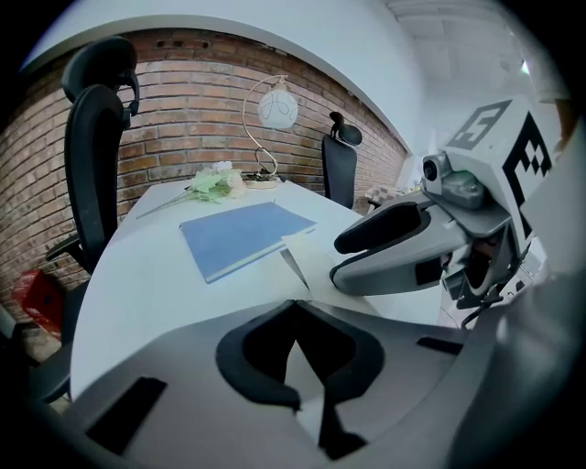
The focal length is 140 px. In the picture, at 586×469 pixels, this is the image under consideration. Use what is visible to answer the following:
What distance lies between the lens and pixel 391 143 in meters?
1.395

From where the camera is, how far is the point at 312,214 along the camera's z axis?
33.3 cm

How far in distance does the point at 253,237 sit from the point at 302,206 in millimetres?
203

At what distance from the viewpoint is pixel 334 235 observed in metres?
0.263

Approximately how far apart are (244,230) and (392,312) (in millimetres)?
235

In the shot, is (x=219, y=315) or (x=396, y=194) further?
(x=396, y=194)

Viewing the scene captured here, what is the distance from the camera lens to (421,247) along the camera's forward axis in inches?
2.46

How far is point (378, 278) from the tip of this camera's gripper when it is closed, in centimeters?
6.1

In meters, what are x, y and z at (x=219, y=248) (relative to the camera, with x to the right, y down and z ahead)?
(-0.101, 0.020, 0.171)

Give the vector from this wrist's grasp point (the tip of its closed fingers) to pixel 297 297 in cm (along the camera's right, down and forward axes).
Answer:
(-0.5, 1.2, 2.5)

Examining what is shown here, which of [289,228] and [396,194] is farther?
[396,194]

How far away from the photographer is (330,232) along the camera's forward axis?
272 mm

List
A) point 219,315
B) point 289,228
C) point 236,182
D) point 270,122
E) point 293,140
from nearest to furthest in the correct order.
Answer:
1. point 219,315
2. point 289,228
3. point 236,182
4. point 270,122
5. point 293,140

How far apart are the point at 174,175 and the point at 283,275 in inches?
26.07

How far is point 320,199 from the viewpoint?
0.459m

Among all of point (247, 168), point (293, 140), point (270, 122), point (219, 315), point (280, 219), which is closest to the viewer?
point (219, 315)

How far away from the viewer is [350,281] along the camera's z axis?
3.59 inches

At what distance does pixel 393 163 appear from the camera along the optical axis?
171.7 centimetres

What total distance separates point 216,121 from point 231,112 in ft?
0.257

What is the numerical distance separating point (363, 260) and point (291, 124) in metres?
0.496

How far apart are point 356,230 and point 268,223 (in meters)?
0.153

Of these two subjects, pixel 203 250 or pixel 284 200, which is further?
pixel 284 200

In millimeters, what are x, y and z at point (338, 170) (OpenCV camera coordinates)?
(258, -371, 752)

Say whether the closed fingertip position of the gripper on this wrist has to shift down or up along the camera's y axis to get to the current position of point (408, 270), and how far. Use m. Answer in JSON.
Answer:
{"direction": "up", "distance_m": 0.032}

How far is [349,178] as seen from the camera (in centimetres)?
88.5

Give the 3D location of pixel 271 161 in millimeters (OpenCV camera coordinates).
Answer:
(-128, -401, 711)

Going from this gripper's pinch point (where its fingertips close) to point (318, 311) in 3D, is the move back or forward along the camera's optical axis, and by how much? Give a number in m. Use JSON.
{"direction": "back", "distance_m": 0.026}
